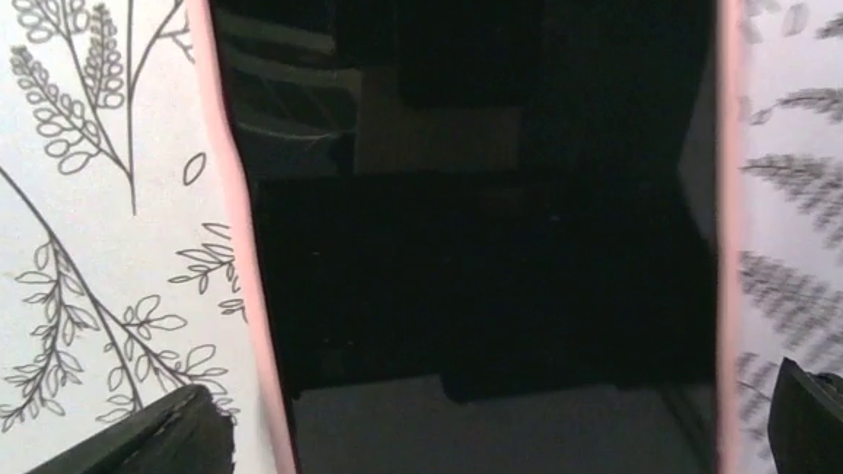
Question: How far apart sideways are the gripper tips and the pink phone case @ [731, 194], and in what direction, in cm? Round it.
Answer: Right: 4 cm.

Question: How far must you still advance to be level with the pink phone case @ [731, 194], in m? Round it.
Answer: 0.03 m.

